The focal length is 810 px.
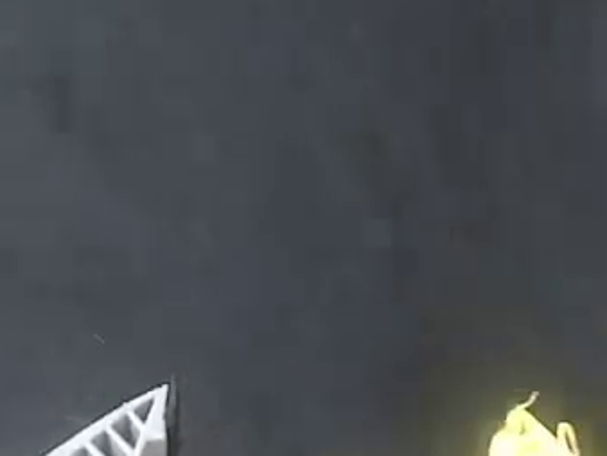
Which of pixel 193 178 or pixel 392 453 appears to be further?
pixel 193 178

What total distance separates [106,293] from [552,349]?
116mm

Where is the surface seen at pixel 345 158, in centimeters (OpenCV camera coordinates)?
(1.1, -1.7, 20.8)

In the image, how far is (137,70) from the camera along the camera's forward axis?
244 mm

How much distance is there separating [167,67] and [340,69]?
0.177ft

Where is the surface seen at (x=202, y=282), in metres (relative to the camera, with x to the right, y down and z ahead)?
(-0.026, 0.014, 0.211)

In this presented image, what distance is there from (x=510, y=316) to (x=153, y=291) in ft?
0.303

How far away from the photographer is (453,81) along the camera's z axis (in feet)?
0.671

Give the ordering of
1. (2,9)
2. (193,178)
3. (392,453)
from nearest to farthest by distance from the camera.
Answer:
(392,453)
(193,178)
(2,9)

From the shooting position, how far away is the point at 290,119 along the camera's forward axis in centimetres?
21.8

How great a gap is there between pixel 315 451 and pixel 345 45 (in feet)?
0.345

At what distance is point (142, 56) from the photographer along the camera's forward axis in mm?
245

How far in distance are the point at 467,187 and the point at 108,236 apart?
0.327 feet

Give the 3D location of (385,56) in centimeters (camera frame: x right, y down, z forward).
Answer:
(2.1, -4.3, 21.4)

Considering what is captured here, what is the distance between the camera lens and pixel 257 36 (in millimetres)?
231

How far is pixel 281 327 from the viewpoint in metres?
0.199

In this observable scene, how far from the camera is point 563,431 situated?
0.547ft

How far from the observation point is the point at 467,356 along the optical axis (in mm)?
180

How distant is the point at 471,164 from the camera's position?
0.195 metres

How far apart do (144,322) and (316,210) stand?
0.179ft

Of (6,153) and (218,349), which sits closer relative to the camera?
(218,349)

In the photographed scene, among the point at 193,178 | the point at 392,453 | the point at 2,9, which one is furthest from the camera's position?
the point at 2,9
